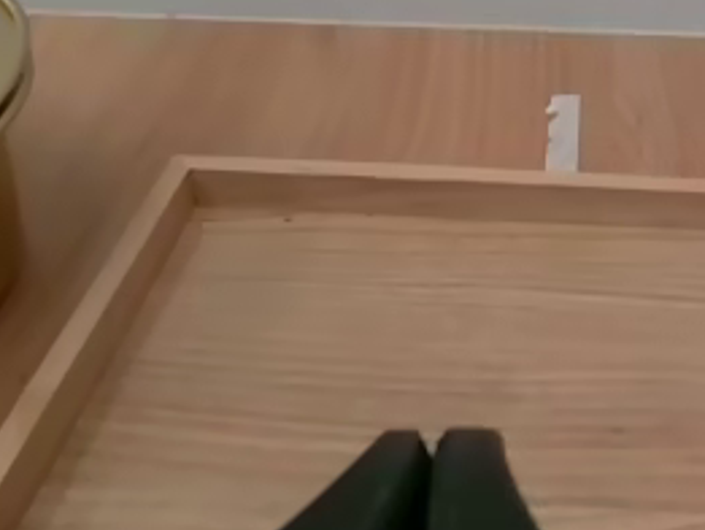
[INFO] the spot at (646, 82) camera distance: 42.5 cm
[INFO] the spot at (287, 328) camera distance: 31.6 cm
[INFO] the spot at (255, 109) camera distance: 43.5 cm
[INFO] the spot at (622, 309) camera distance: 30.6 cm
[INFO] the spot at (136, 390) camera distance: 30.3 cm
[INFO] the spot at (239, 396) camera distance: 29.6 cm
